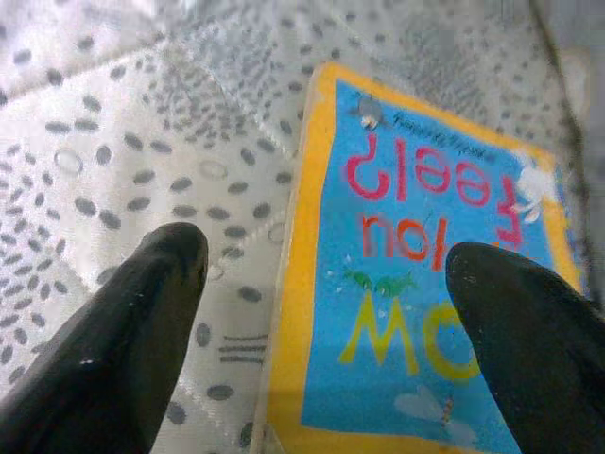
Question: How far away from the viewer does pixel (292, 128) sit?
A: 12 cm
B: 18 cm
Answer: B

Question: What's the camera depth reading for pixel (265, 268)?
A: 15 cm
B: 26 cm
Answer: A

Question: Where along the depth axis is pixel (48, 332), counting from the camera?
A: 6 cm
B: 12 cm
C: 25 cm
Answer: B

Question: From this vantage point, how far off is pixel (385, 364)?
A: 53 cm
B: 27 cm
C: 14 cm
Answer: C

Question: Kindly provide the distance between pixel (440, 118) and pixel (292, 128).
A: 9 cm
B: 41 cm
C: 87 cm
D: 19 cm
Answer: A

Question: Need to know the nearer one: pixel (17, 303) or pixel (203, 125).
A: pixel (17, 303)
B: pixel (203, 125)
Answer: A

Question: Give the depth of pixel (440, 118) relative to the camera.
A: 22 cm
B: 35 cm
C: 57 cm
D: 13 cm
Answer: A

